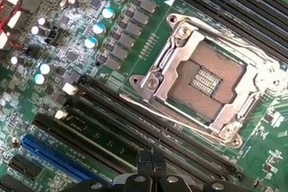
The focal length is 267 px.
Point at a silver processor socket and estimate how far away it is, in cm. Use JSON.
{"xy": [205, 83], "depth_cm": 20.6}
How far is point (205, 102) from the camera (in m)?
0.206
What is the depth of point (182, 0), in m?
0.204
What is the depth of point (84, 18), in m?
0.210
